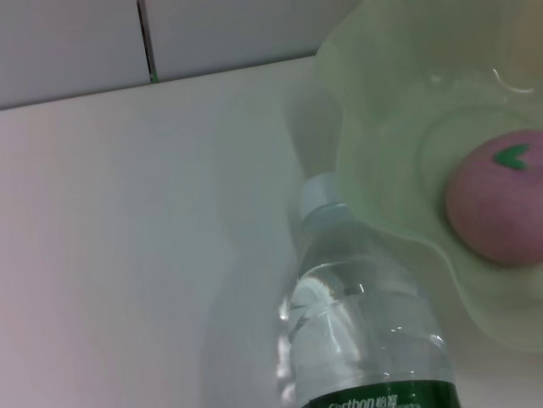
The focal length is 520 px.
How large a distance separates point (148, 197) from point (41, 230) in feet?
0.171

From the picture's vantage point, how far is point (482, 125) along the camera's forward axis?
0.946 feet

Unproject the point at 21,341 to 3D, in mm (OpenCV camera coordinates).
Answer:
(-106, 59, 227)

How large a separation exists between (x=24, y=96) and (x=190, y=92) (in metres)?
0.088

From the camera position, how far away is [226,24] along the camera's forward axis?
275 millimetres

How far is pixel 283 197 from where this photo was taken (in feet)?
0.875

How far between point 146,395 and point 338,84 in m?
0.184

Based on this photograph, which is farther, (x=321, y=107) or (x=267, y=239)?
(x=321, y=107)

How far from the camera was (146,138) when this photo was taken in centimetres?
27.8

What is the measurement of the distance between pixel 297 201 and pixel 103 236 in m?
0.097

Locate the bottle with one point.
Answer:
(356,341)

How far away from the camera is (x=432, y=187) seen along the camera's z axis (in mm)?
275

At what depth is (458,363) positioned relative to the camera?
0.235 m

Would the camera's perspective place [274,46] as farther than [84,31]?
Yes

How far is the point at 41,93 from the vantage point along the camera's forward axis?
279 millimetres

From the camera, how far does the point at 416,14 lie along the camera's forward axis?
0.272 m

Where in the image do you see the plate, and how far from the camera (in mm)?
[382,127], 289 mm

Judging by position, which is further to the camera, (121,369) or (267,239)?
(267,239)

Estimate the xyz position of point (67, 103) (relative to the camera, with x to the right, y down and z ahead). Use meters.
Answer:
(-0.108, -0.056, 0.284)
